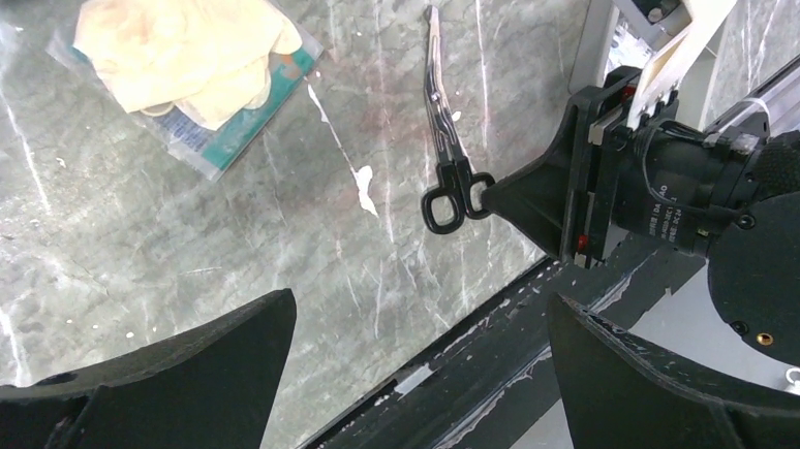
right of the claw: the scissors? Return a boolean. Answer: true
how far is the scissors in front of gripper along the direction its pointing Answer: 15.7 cm
